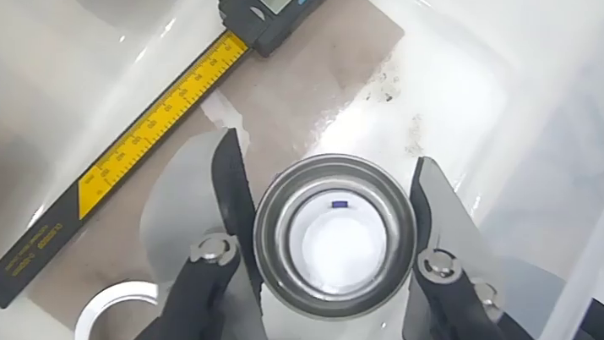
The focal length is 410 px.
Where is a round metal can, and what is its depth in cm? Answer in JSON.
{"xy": [334, 225], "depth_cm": 10.8}
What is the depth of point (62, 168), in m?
0.19
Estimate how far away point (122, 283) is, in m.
0.18
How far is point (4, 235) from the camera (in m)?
0.18
